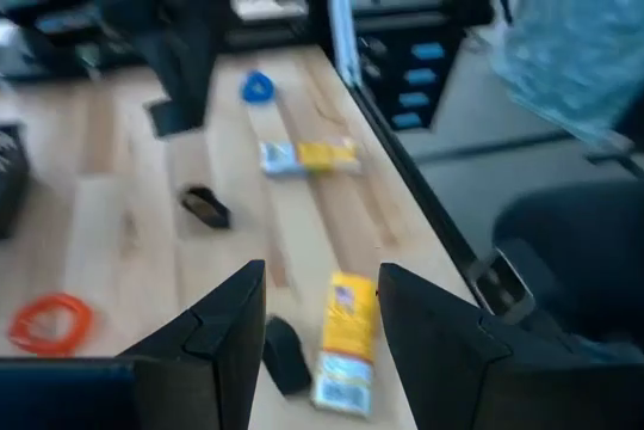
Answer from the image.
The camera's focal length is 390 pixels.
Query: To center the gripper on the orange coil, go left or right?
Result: left
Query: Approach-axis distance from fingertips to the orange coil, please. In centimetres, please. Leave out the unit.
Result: 12.6
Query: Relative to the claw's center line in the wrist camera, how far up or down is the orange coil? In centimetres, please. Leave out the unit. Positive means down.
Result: 12.2
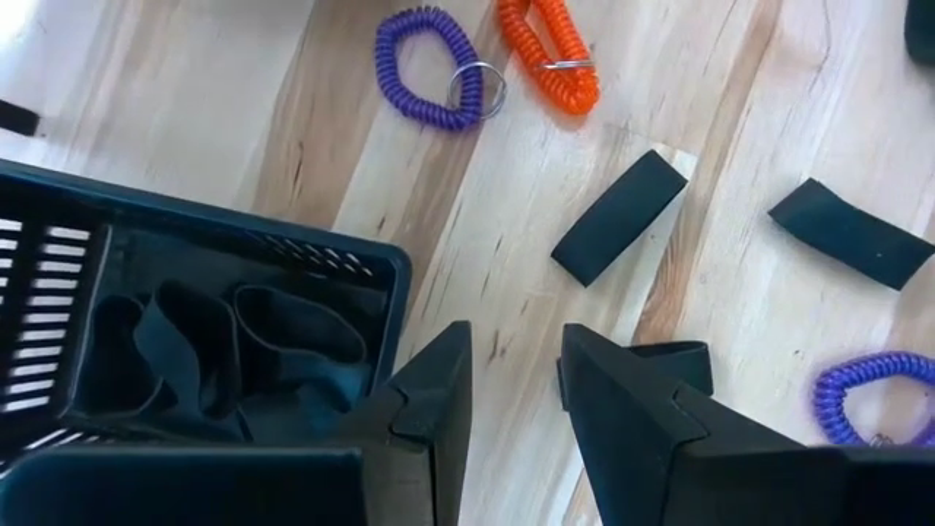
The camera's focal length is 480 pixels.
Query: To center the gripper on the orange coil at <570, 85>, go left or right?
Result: right
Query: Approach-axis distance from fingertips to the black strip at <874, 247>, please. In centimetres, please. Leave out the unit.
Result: 6.8
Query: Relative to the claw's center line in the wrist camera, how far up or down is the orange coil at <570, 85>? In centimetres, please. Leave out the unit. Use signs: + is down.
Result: -5.9
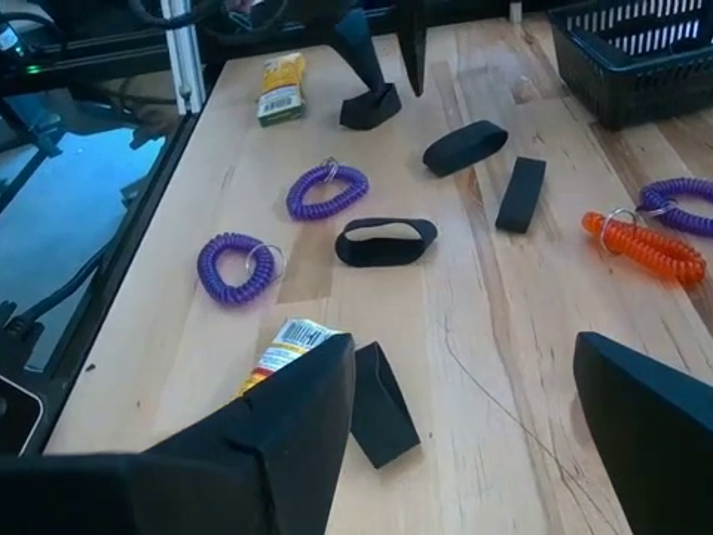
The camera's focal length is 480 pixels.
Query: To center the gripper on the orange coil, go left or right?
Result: right
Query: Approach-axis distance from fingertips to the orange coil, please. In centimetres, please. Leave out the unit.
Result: 14.1
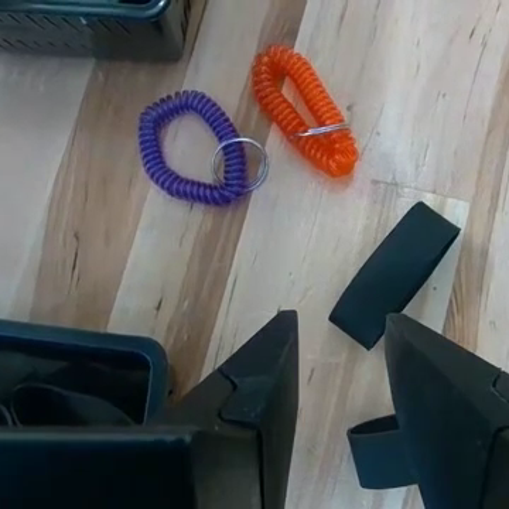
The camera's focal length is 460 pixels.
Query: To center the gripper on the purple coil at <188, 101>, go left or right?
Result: left
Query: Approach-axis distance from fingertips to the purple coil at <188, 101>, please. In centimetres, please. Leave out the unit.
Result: 11.0
